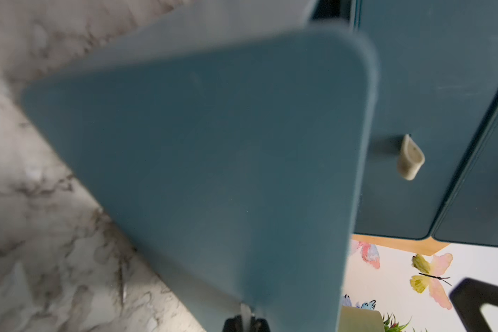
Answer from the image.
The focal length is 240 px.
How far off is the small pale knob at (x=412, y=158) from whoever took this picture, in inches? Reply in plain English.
The small pale knob at (x=412, y=158) is at a depth of 5.6 inches.

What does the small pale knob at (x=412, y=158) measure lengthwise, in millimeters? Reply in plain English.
The actual length of the small pale knob at (x=412, y=158) is close to 22 millimeters.

